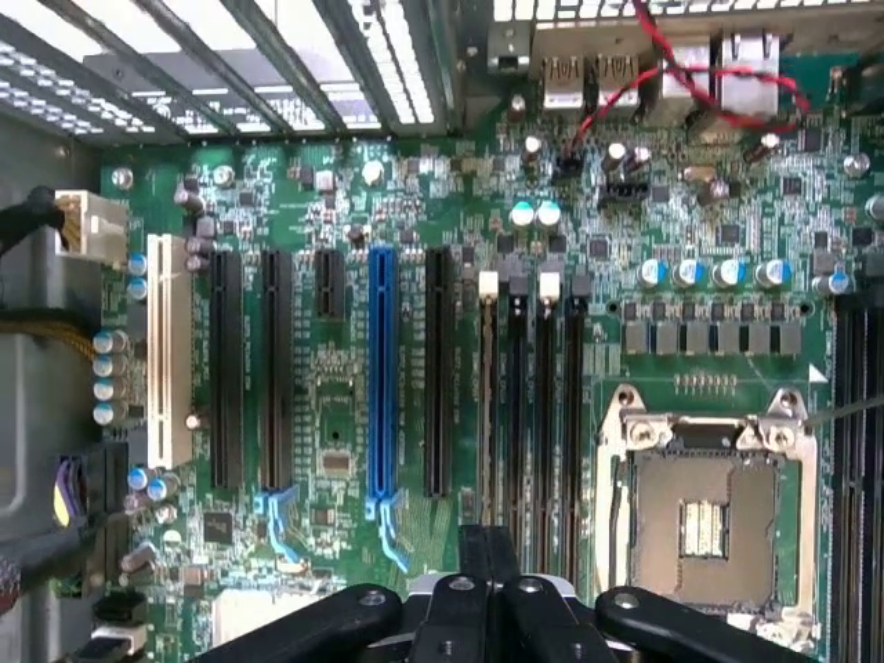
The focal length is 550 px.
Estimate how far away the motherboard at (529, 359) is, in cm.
20.3
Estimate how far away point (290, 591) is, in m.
0.210
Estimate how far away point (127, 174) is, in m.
0.212
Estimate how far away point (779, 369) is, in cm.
19.2
